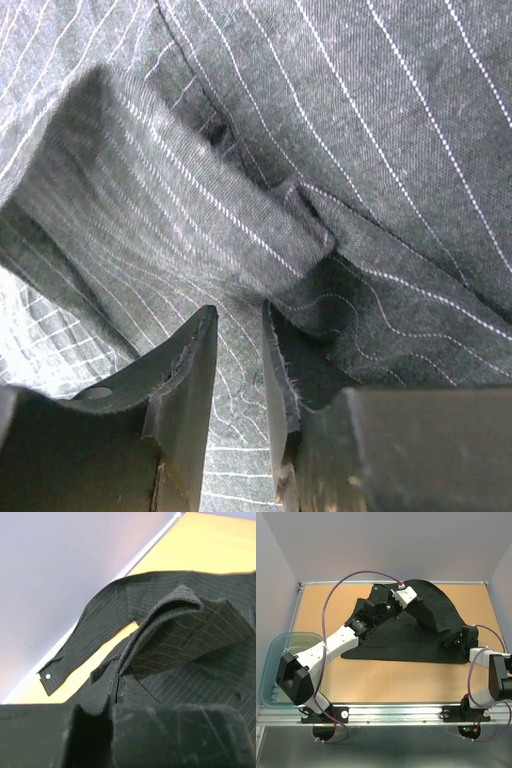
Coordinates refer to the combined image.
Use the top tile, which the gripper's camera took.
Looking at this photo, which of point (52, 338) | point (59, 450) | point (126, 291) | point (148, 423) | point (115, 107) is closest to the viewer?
point (59, 450)

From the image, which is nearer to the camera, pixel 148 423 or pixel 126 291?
pixel 148 423

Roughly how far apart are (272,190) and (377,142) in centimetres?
3.2

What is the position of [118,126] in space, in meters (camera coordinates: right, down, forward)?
(-0.045, -0.043, 0.136)

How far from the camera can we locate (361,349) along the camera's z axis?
0.11m

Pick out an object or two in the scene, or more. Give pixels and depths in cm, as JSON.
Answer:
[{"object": "raised wrinkle", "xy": [230, 213], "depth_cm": 11.2}]

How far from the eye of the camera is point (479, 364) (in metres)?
0.09

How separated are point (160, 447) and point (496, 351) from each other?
0.234 feet

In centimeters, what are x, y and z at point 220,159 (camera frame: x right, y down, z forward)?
(-1.0, -2.6, 11.4)

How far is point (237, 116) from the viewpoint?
113 millimetres

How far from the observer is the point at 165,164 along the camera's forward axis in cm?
12.5

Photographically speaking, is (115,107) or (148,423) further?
(115,107)

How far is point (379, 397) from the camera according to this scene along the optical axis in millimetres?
32

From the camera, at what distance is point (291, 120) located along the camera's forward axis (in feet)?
0.33

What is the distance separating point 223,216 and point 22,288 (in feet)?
0.66

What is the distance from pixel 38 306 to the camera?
0.25m

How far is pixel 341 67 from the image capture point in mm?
87

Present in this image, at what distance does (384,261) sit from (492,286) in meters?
0.02
